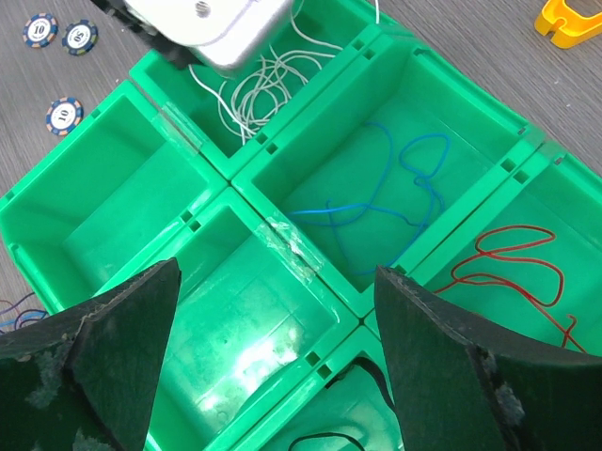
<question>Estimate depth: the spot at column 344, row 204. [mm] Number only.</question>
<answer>330</answer>
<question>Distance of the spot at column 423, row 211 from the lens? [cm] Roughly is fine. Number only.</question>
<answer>32</answer>
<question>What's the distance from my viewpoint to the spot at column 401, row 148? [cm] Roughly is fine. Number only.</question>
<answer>33</answer>
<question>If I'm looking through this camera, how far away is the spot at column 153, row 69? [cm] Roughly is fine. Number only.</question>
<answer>30</answer>
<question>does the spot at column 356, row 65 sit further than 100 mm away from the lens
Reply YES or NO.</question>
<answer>YES.</answer>
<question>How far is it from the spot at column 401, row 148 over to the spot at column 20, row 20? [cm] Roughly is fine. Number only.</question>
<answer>43</answer>
